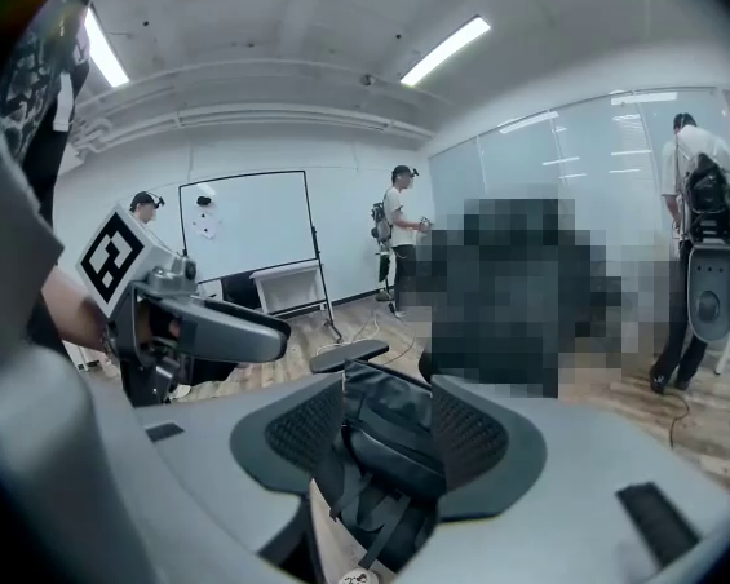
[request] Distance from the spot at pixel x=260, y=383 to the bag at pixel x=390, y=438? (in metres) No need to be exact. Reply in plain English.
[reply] The straight-line distance between the bag at pixel x=390, y=438 and the spot at pixel x=260, y=383 is 1.5 metres.
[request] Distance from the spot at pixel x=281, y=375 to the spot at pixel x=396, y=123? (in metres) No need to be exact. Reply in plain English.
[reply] The straight-line distance between the spot at pixel x=396, y=123 and the spot at pixel x=281, y=375 is 3.8 metres.
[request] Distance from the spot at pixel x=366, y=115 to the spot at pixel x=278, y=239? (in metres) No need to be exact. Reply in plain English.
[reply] The straight-line distance between the spot at pixel x=278, y=239 and the spot at pixel x=366, y=115 is 2.3 metres.
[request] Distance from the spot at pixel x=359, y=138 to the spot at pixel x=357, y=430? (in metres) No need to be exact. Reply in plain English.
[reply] The straight-line distance between the spot at pixel x=357, y=430 and the spot at pixel x=359, y=138 is 3.9 metres.
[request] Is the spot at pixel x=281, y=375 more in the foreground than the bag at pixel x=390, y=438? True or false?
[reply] False
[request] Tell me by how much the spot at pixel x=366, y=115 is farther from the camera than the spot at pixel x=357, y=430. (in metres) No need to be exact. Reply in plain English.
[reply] Relative to the camera, the spot at pixel x=366, y=115 is deeper than the spot at pixel x=357, y=430 by 1.9 metres.
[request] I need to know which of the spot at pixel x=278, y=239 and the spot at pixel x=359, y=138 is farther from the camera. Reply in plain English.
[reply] Of the spot at pixel x=278, y=239 and the spot at pixel x=359, y=138, the one sitting further away is the spot at pixel x=359, y=138.
